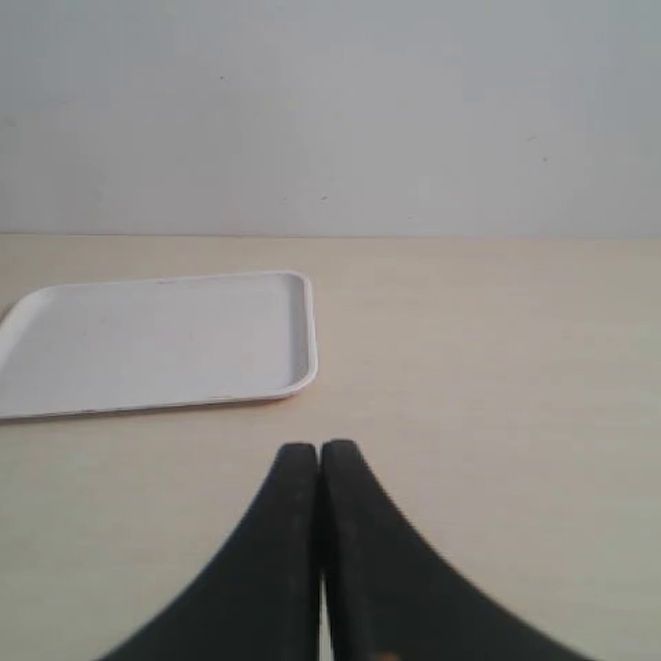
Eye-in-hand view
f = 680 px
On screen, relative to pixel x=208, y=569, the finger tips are higher.
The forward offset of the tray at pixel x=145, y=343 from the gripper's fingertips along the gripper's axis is 40.5 centimeters.
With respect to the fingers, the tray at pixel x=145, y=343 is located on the left.
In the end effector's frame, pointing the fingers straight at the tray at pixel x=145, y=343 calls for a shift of 12.7 centimeters to the left and 14.9 centimeters down.
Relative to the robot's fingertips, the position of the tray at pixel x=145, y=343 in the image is higher.
